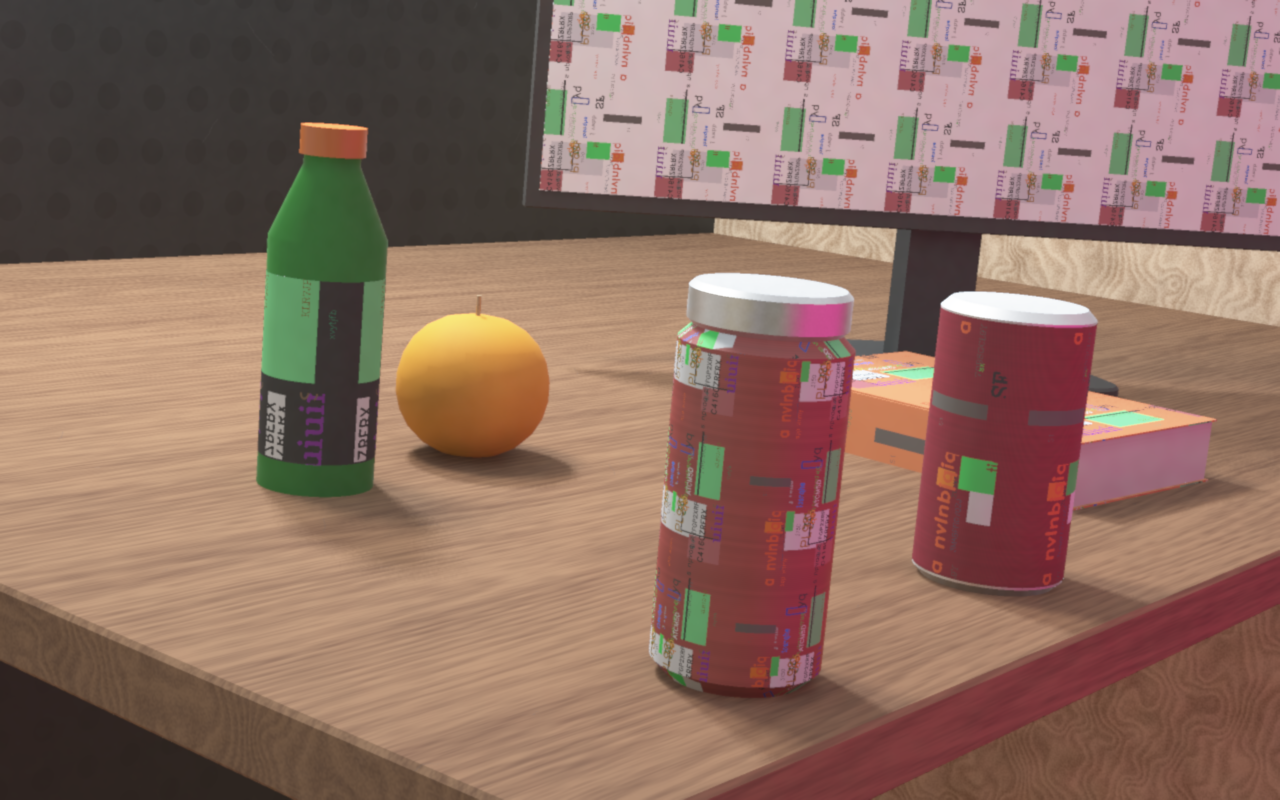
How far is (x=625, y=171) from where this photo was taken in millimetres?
1257

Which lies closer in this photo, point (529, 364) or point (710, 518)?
point (710, 518)

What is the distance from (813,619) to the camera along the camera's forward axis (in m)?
0.654

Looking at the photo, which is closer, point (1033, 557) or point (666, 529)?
point (666, 529)

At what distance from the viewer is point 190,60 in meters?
1.595

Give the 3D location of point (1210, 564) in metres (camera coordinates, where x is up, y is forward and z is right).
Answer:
(-0.077, 0.889, 0.268)

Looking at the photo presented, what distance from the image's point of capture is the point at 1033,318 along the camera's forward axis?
0.781 m

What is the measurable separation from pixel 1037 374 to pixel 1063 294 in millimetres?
1158

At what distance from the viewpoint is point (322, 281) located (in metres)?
0.851

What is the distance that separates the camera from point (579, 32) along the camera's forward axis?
1.230 meters

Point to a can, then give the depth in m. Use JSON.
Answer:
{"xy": [1003, 442], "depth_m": 0.790}

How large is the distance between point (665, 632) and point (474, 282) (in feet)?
3.262

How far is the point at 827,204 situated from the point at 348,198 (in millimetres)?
517

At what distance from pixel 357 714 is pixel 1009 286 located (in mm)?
1425

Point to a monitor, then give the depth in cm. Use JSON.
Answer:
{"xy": [917, 124], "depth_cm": 130.6}

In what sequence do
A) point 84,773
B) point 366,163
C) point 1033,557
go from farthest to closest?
1. point 366,163
2. point 84,773
3. point 1033,557

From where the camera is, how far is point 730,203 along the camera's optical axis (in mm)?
1282

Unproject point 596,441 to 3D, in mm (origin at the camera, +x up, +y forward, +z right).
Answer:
(-23, 1039, -24)

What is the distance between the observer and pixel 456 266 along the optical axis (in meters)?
1.717
